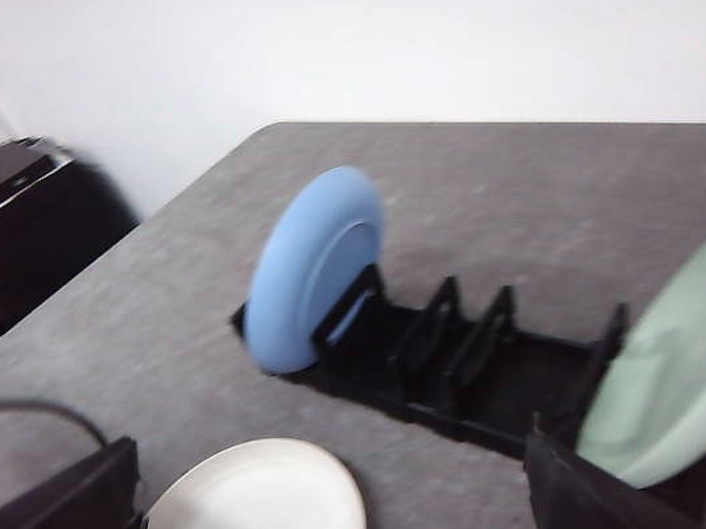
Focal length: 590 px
the blue plate at (325, 240) len ... 0.183 m
camera depth of the black rack at (477, 380) ... 0.499 m
